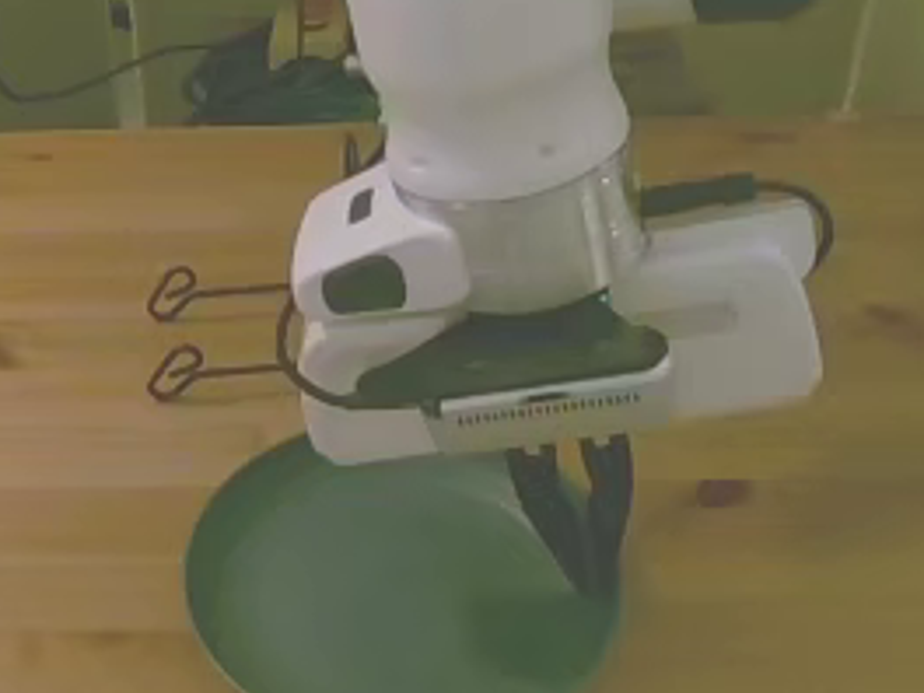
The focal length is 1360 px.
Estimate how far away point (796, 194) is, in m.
0.482
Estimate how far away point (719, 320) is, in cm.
49.5
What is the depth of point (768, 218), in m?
0.485
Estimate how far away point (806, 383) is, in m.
0.500
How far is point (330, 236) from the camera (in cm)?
50.4
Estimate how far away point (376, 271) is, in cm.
48.3
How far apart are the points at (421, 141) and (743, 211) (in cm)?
12.4
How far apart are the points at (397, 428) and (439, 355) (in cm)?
3.8
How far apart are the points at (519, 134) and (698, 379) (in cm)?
13.3
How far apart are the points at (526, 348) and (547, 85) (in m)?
0.120
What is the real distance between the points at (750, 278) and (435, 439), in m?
0.136
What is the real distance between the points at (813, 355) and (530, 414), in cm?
10.5
